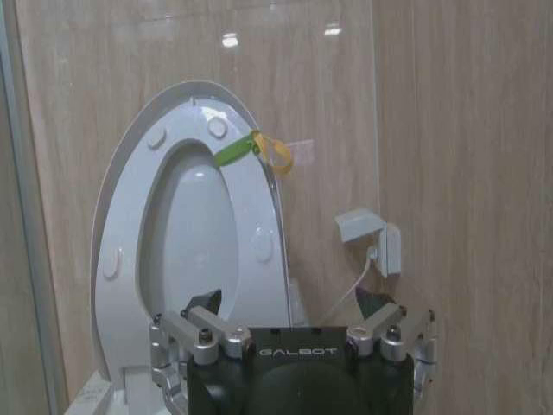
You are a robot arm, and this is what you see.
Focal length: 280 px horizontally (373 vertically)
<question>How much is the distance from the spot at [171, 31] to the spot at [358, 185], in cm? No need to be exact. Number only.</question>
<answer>65</answer>
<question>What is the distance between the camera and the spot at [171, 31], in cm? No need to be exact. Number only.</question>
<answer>84</answer>
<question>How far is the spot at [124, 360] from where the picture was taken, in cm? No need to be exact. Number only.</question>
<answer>54</answer>
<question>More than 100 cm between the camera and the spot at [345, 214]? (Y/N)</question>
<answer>N</answer>
